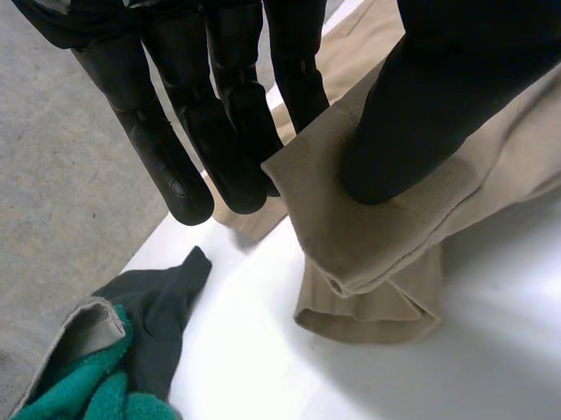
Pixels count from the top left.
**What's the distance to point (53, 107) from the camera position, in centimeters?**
around 56.1cm

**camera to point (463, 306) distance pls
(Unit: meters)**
around 0.180m

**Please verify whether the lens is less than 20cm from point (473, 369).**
yes

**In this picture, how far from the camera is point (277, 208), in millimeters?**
around 357mm

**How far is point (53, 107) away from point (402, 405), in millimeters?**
around 644mm

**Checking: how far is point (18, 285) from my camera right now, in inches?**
around 22.5in

